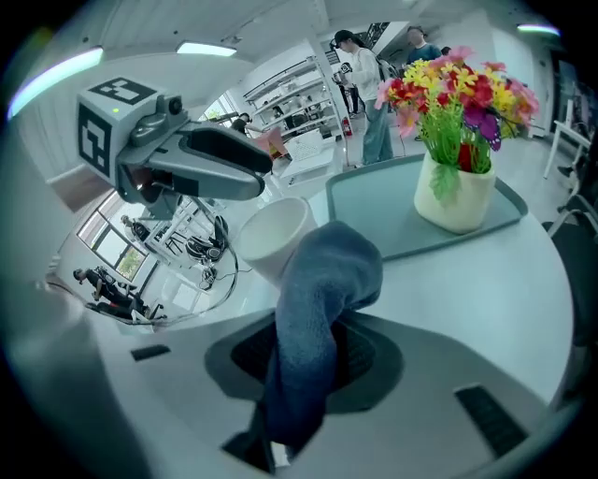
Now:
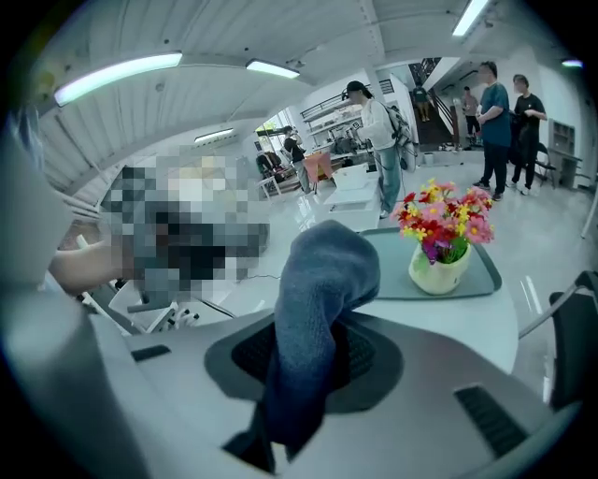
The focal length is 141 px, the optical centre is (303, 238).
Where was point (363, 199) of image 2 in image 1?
[322, 164]
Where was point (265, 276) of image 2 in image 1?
[236, 273]
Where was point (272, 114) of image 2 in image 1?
[212, 100]
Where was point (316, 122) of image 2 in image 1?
[260, 100]
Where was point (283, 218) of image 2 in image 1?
[243, 207]
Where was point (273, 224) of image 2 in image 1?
[232, 215]
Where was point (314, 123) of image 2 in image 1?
[258, 102]
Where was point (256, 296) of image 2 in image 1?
[232, 296]
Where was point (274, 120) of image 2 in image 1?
[215, 107]
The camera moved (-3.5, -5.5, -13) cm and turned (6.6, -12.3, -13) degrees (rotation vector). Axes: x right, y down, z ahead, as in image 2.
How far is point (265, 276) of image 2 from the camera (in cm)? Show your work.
Same point in image 1: (236, 273)
Lens distortion: small
Corrected for the turn = (236, 273) rotated by (-6.6, 12.3, 13) degrees = (261, 275)
Shift in x = 261 - 265 = -4 px, too small to triangulate
Depth by eye ≈ 152.7 cm
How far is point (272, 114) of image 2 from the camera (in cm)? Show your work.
Same point in image 1: (212, 100)
Lens distortion: too large to triangulate
Depth by eye ≈ 347.3 cm
